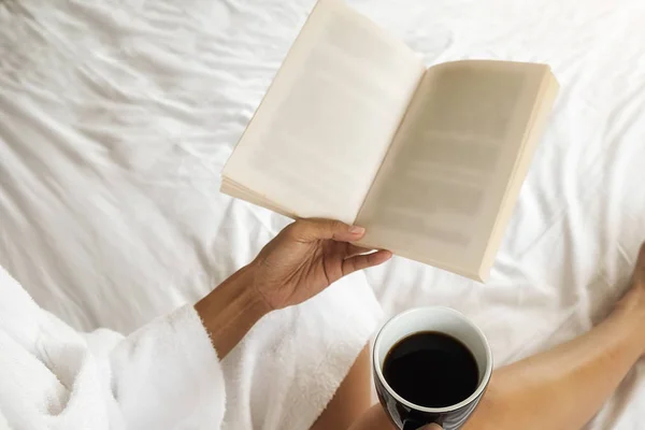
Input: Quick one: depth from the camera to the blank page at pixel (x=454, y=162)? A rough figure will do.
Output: 83 cm.
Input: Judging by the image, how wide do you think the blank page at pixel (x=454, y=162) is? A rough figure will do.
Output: I'd estimate 10 cm.
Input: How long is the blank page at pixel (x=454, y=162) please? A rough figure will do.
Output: I make the blank page at pixel (x=454, y=162) about 18 cm.
